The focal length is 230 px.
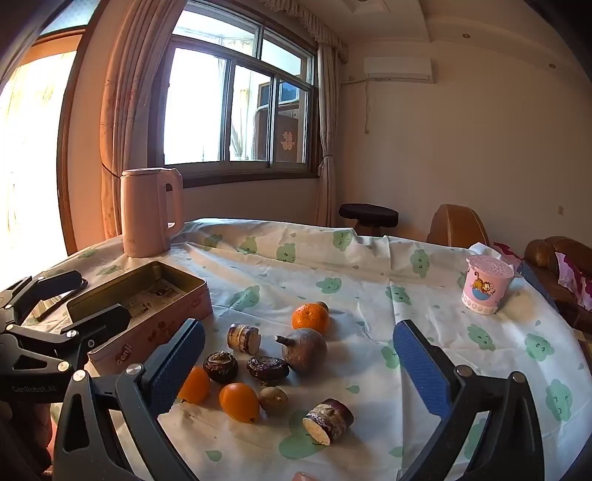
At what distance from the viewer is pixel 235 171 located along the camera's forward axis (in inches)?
62.16

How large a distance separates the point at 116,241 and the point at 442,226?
1709 mm

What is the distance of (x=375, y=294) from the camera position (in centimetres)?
37.1

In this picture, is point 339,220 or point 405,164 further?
point 339,220

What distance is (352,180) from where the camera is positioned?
2543mm

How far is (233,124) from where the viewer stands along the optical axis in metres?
1.50

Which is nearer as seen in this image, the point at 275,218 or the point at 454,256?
the point at 454,256

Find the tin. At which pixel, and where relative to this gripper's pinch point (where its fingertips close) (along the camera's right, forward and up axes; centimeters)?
(148, 296), offset (-25.7, 19.3, -3.4)

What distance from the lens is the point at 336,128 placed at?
2.23 m

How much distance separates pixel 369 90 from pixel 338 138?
29.68 inches

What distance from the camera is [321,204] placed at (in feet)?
8.12

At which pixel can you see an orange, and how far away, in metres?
(239, 402), 0.155 metres

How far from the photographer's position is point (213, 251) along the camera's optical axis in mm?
496

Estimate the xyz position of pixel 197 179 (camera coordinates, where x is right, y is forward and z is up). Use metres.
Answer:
(-0.644, 1.293, 0.483)

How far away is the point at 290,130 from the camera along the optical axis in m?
2.08

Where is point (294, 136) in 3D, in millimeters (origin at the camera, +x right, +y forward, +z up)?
(-46, 2166, 1245)

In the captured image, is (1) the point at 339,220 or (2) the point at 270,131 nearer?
(2) the point at 270,131

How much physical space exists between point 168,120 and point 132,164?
0.43 meters

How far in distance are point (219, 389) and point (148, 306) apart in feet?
0.66
